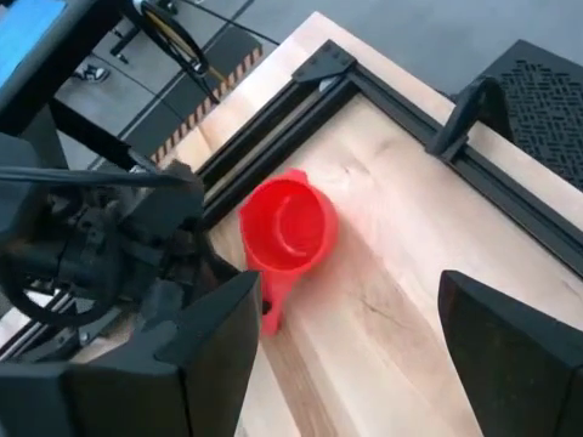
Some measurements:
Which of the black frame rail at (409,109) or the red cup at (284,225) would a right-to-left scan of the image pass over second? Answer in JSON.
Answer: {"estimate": "the red cup"}
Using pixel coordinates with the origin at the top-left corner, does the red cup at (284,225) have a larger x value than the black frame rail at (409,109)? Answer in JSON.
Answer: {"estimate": "no"}
